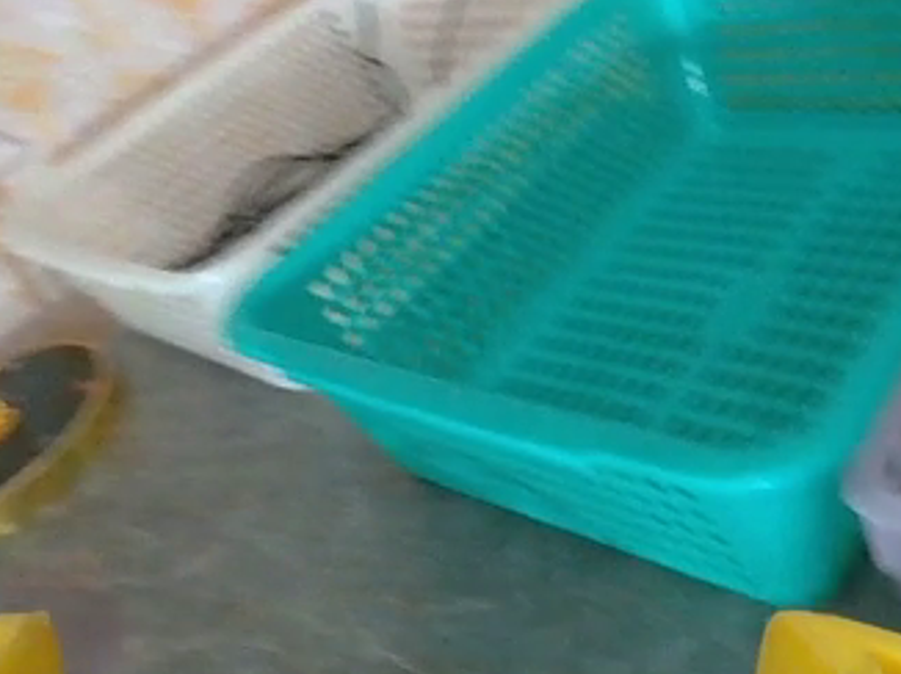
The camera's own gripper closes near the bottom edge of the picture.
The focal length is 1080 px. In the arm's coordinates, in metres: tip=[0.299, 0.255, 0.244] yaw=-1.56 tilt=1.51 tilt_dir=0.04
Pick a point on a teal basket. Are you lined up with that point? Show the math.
Teal basket: at (637, 294)
Where the gripper would land if it went straight down: below the picture
Gap right in the picture ~ 0.029 m
Gap up in the picture ~ 0.377 m
Picture right, in the arm's axes = (cos(yaw), sin(yaw)) = (cos(-1.56), sin(-1.56)) = (0.011, -1.000)
Picture up, in the arm's axes = (-sin(yaw), cos(yaw)) = (1.000, 0.011)
Move = gap right * picture right + gap up * picture up = 0.029 * (0.011, -1.000) + 0.377 * (1.000, 0.011) = (0.377, -0.025) m
Target = tip + move = (0.299, 0.255) + (0.377, -0.025) = (0.676, 0.230) m
Length of the move = sqrt(0.377**2 + (-0.025)**2) = 0.378 m
Lined up (within 0.02 m)? 0.378 >= 0.02, so no
